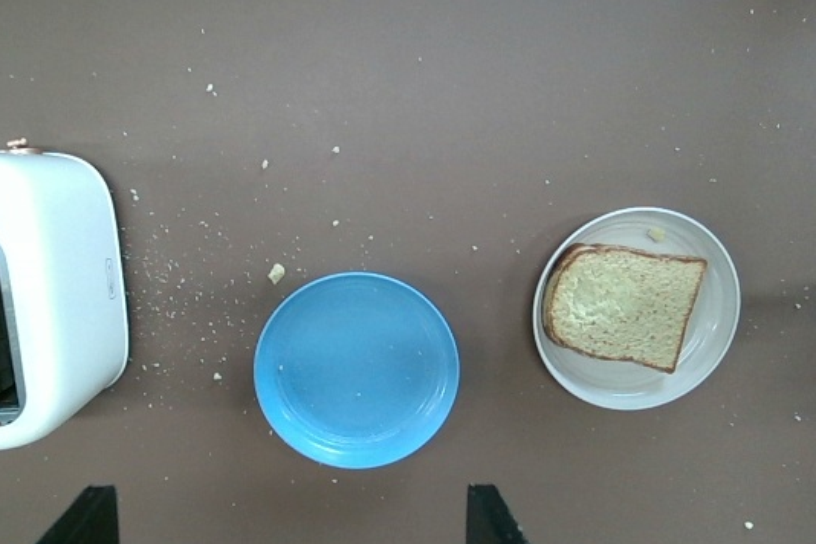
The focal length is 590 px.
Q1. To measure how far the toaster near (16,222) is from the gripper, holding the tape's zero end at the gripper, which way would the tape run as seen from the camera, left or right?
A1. left

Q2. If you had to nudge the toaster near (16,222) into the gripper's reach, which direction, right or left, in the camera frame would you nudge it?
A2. right

